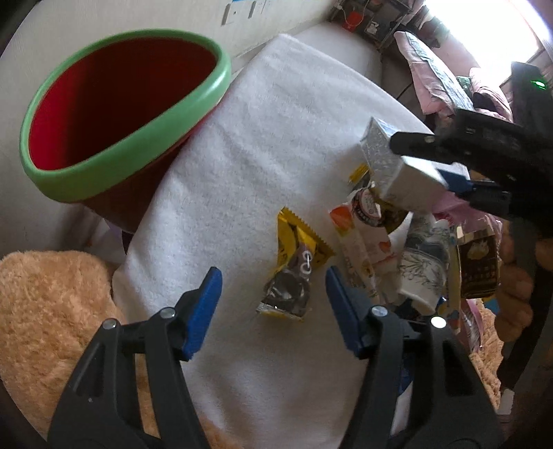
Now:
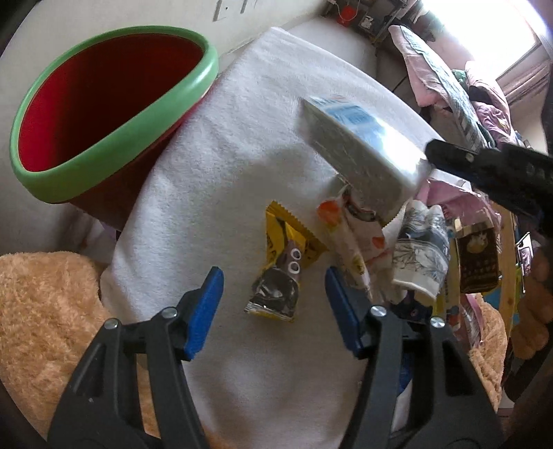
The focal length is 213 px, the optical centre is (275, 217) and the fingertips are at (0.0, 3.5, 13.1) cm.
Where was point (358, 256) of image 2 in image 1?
[367, 259]
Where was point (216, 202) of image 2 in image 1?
[229, 207]
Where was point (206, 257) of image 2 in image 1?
[219, 260]
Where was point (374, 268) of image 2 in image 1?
[378, 271]
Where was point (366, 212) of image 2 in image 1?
[374, 218]
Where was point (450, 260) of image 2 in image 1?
[452, 267]
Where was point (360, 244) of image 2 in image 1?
[367, 248]
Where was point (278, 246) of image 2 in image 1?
[289, 249]
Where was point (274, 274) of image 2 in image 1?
[284, 276]
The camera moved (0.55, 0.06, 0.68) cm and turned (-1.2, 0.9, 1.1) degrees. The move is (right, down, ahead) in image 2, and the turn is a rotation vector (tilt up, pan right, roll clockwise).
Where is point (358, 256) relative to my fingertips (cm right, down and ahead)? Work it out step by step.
In image 1: (367, 259)
Lens distortion: small
Corrected for the turn = (367, 259) rotated by (1.2, -0.9, -1.1) degrees = (363, 252)
Parallax in x = 363 - 358 = 5 px, too small to triangulate
Depth by eye ≈ 13.8 cm
Right of the camera ≈ 5.8 cm
Down from the camera ≈ 2.7 cm
From the fingertips = (right, down, depth) - fingertips = (5.8, 2.7, 13.8) - (0.0, 3.5, 13.1) = (5.8, -0.8, 0.7) cm
Would the fingertips close on that exact spot? no
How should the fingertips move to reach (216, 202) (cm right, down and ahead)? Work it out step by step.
In image 1: (229, 207)
Lens distortion: small
Corrected for the turn = (229, 207) rotated by (1.2, -0.9, -1.1) degrees = (225, 203)
Parallax in x = 225 - 216 = 9 px, too small to triangulate
Depth by eye ≈ 14.9 cm
Right of the camera ≈ -4.3 cm
Down from the camera ≈ -1.1 cm
From the fingertips = (right, down, depth) - fingertips = (-4.3, -1.1, 14.9) - (0.0, 3.5, 13.1) = (-4.3, -4.6, 1.8) cm
Would the fingertips close on that exact spot? no
